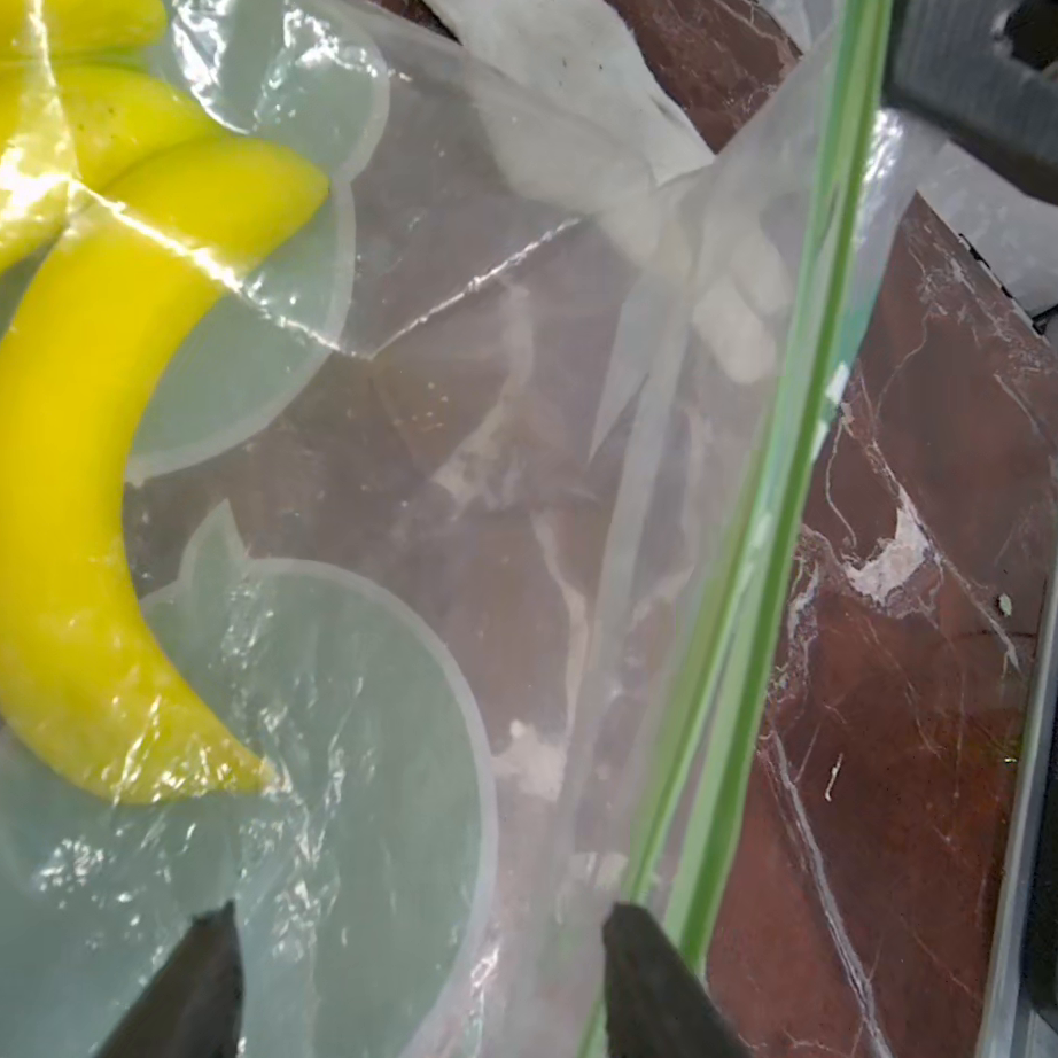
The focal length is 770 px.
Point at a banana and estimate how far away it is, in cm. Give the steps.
Position in the image: (95, 698)
Endpoints: (97, 794), (153, 158)
Size in the image = sqrt((153 - 97)^2 + (794 - 158)^2) = 638 px
Real size ≈ 12.7 cm
Depth = focal length * real size / size in the image = 770 * 12.7 / 638 = 15.3 cm
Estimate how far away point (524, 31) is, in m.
0.29
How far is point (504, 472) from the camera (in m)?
0.24
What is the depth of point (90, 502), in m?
0.15
